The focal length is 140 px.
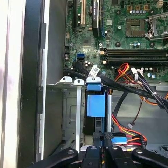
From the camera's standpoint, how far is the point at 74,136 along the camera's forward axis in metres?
0.32

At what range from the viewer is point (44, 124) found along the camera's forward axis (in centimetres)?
16.5

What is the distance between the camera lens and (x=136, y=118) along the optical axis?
1.007ft

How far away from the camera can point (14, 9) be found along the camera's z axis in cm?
36.5

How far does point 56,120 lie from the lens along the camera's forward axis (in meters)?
0.27

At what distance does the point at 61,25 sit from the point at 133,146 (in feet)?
0.86

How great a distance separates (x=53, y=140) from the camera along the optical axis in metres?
0.25

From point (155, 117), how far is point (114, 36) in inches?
8.07

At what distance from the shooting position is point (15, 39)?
36.0 centimetres

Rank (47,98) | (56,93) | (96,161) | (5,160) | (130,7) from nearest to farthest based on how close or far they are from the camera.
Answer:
(96,161) → (47,98) → (56,93) → (130,7) → (5,160)

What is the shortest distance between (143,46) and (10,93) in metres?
0.33

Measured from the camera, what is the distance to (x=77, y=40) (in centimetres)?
32.0

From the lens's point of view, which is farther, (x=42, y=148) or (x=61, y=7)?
(x=61, y=7)

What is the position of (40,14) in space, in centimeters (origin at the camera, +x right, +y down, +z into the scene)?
(-5.1, -8.1, 16.6)

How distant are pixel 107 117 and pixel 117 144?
3.3 centimetres

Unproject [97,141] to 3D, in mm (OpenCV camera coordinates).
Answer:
(13, 55, 132)

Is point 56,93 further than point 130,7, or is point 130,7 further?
point 130,7

